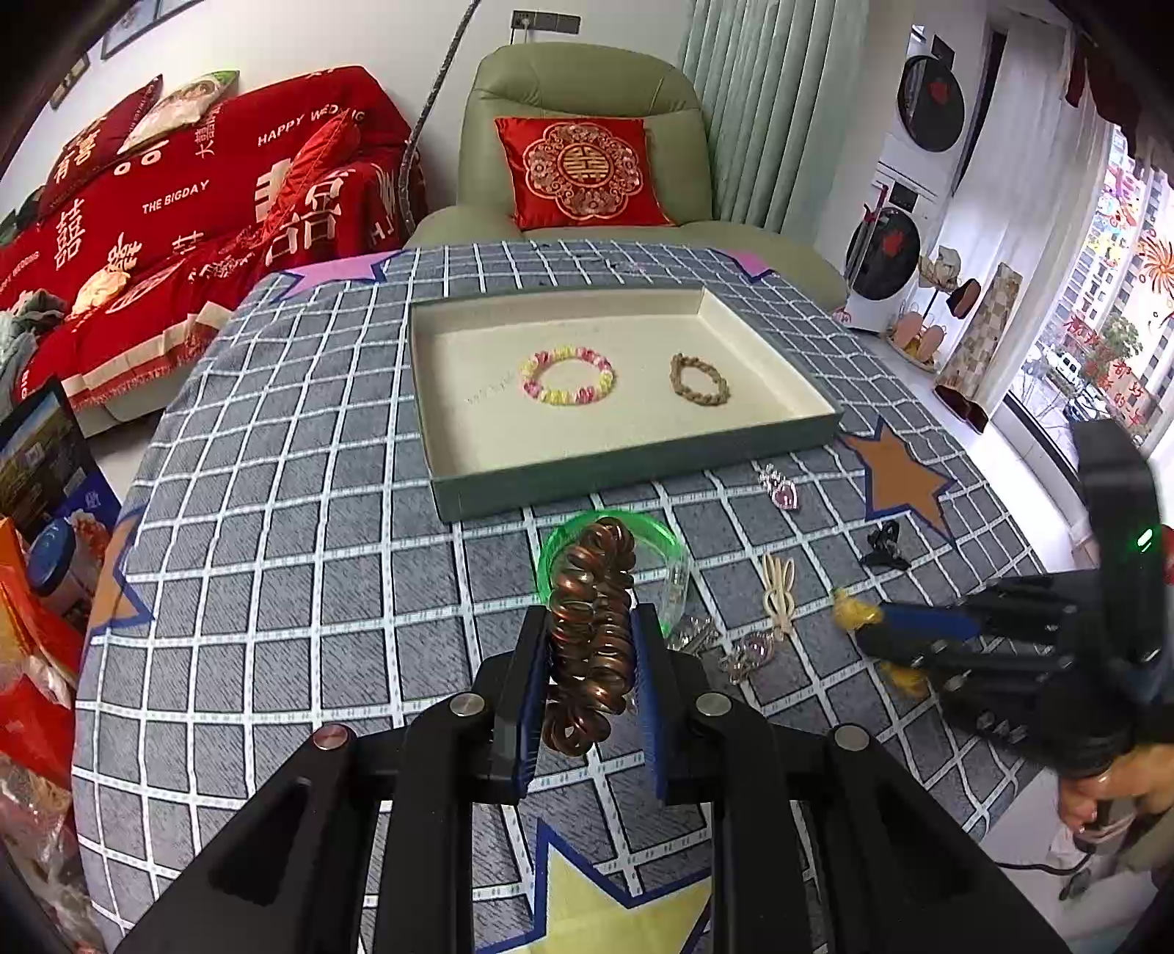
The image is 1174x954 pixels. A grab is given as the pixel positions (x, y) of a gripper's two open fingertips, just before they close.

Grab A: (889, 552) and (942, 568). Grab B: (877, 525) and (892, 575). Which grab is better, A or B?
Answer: B

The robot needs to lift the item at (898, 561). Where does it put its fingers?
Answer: [[877, 524], [892, 577]]

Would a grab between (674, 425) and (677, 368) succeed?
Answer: No

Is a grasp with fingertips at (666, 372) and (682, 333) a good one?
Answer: No

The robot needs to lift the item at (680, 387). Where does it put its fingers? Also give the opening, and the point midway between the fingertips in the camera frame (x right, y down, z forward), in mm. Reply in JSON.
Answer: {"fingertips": [[655, 371], [739, 399]], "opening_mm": 70, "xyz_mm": [82, -92, 340]}

